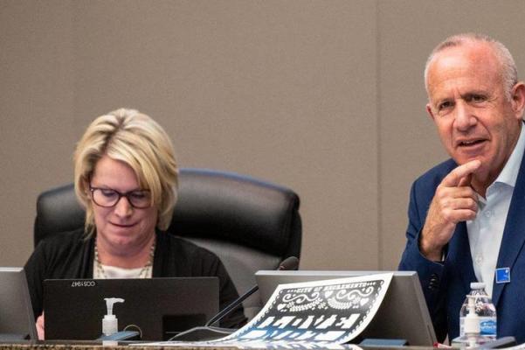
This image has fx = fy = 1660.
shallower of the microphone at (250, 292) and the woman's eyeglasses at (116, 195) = the microphone
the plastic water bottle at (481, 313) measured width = 0.07 m
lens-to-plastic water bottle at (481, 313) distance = 2.97 m
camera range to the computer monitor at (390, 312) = 2.79 m
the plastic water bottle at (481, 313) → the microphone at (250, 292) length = 0.43 m
